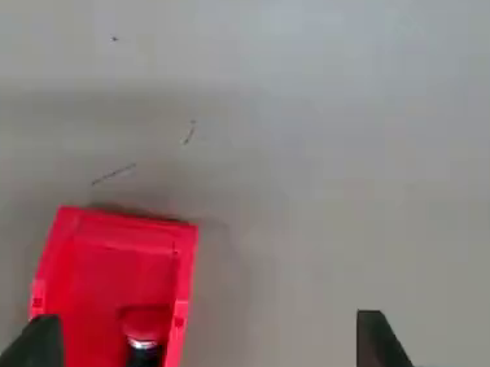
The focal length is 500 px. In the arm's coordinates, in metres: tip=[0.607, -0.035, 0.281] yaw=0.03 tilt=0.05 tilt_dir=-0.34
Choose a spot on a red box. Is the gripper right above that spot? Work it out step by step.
Red box: pixel (108, 263)
Spot straight below the gripper: (218, 161)
Offset right in the picture ≈ -0.096 m
Offset up in the picture ≈ -0.086 m
Picture right, in the arm's axes = (cos(yaw), sin(yaw)) = (cos(0.03), sin(0.03)) = (1.000, 0.030)
Picture up, in the arm's axes = (-sin(yaw), cos(yaw)) = (-0.030, 1.000)
Move = offset right * picture right + offset up * picture up = -0.096 * (1.000, 0.030) + (-0.086) * (-0.030, 1.000) = (-0.093, -0.089) m
Target = tip + move = (0.607, -0.035) + (-0.093, -0.089) = (0.514, -0.124) m
Length of the move = sqrt((-0.093)^2 + (-0.089)^2) = 0.129 m
Lined up (within 0.02 m)? 0.129 >= 0.02, so no
